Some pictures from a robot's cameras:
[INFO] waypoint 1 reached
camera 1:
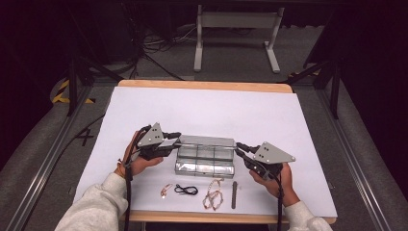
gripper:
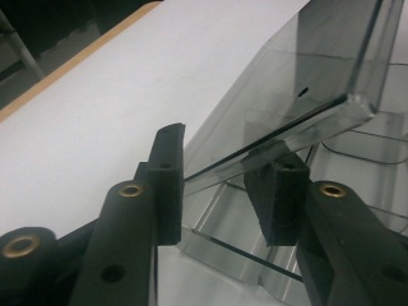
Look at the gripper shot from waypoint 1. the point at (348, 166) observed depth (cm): 21
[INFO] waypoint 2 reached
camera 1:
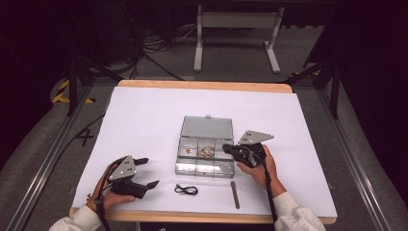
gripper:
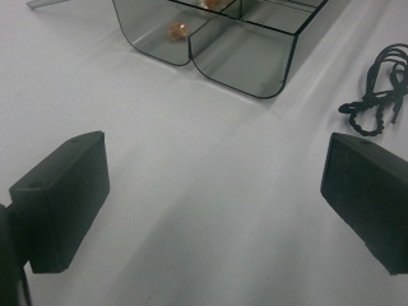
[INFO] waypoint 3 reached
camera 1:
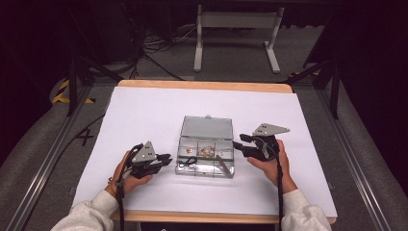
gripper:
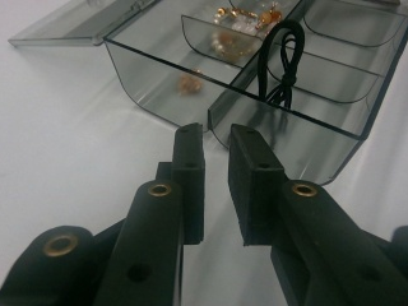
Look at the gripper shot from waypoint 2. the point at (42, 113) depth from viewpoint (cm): 16
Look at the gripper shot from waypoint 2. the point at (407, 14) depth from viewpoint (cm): 22
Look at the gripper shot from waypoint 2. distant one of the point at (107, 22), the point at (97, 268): point at (107, 22)
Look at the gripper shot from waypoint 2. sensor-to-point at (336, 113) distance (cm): 16
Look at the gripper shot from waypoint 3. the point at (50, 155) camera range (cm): 15
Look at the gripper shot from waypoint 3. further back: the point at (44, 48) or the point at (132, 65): point at (44, 48)
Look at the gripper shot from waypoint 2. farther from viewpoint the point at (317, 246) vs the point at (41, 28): point at (41, 28)
